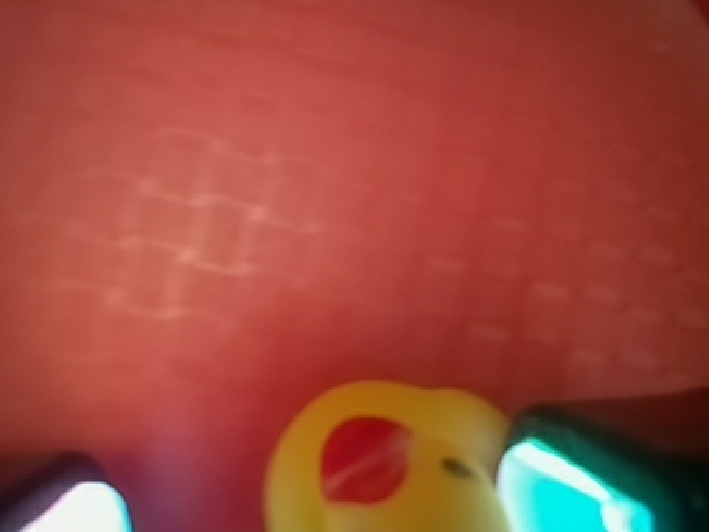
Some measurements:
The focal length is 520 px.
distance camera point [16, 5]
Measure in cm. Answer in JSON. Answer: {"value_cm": 8.6}
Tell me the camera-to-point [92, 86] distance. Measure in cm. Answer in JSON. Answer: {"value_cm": 8.6}
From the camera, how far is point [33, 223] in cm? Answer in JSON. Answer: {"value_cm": 8.2}
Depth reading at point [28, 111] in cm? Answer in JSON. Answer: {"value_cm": 8.4}
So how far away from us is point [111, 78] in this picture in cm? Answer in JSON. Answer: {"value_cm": 8.7}
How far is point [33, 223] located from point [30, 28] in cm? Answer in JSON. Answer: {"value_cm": 3.5}
